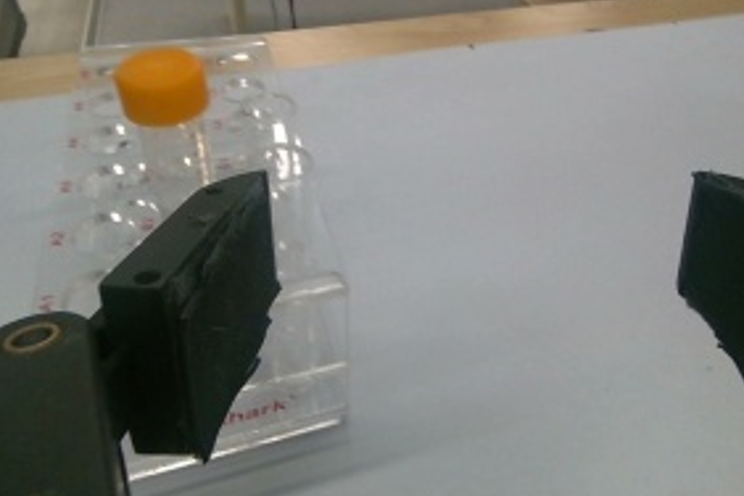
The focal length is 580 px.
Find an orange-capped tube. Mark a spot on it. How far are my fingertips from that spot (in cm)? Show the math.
Where the fingertips would meet: pixel (470, 207), depth: about 11.2 cm
Orange-capped tube: pixel (164, 91), depth: about 13.5 cm
Forward = object depth - fingertip depth = 13.5 - 11.2 = 2.3 cm
Right of the fingertips: about -7.0 cm
Down from the fingertips: about -2.7 cm
Distance = sqrt(forward^2 + right^2 + down^2) = sqrt(2.3^2 + (-7.0)^2 + (-2.7)^2) = 7.8 cm
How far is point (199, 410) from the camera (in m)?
0.069
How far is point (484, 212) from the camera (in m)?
0.291
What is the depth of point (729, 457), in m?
0.200
